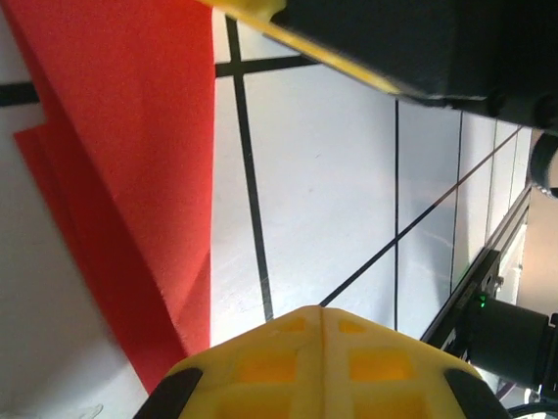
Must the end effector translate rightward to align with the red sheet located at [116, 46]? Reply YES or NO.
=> NO
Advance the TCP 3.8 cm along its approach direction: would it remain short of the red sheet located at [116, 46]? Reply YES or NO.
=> NO
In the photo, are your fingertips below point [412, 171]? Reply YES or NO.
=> YES
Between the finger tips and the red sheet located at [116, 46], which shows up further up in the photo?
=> the red sheet located at [116, 46]
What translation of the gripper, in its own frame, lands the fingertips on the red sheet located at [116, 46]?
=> left by 4.3 cm; up by 6.3 cm; forward by 1.7 cm
